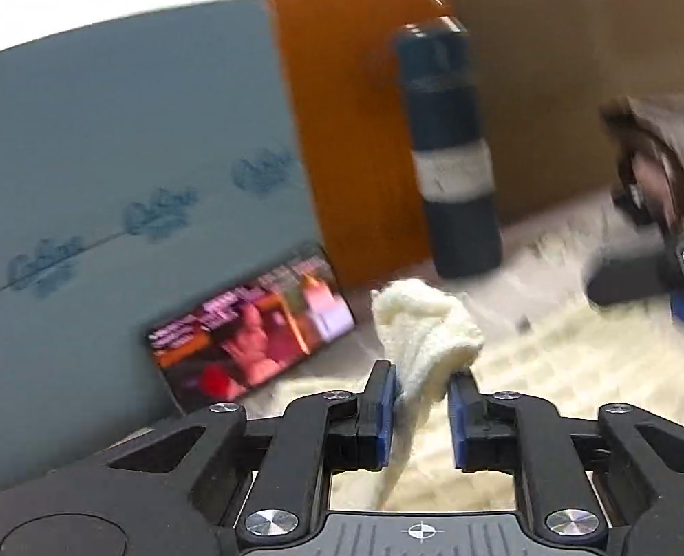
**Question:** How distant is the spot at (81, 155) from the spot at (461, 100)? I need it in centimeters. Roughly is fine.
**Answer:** 29

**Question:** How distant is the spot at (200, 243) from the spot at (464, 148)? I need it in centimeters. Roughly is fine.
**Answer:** 22

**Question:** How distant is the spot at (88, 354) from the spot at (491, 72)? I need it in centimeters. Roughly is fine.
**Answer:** 46

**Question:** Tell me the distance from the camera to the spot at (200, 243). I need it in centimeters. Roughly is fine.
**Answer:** 35

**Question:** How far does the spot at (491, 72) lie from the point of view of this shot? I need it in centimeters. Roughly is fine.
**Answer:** 49

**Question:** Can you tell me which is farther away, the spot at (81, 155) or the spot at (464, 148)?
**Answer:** spot at (464, 148)

